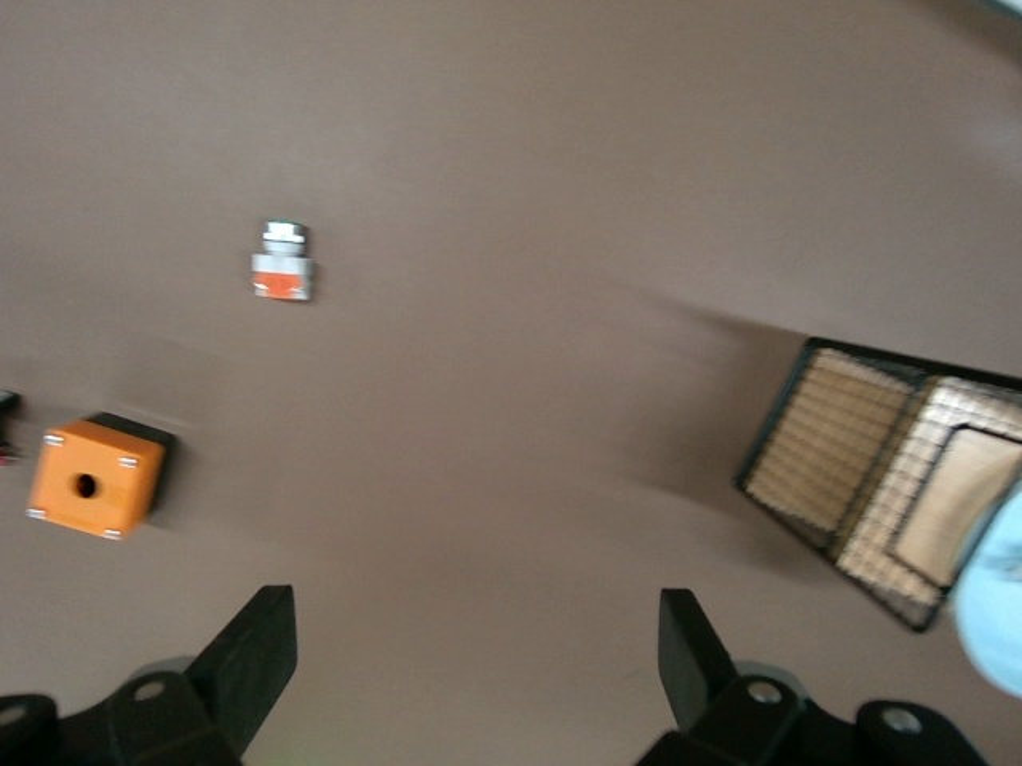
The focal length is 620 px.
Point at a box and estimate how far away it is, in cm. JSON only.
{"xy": [96, 476], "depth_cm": 48.9}
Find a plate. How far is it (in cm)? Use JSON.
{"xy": [998, 604], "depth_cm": 45.0}
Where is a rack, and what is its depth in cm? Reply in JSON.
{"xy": [877, 481], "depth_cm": 42.8}
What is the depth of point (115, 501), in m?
0.493
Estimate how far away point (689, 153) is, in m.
0.531
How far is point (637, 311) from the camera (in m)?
0.554
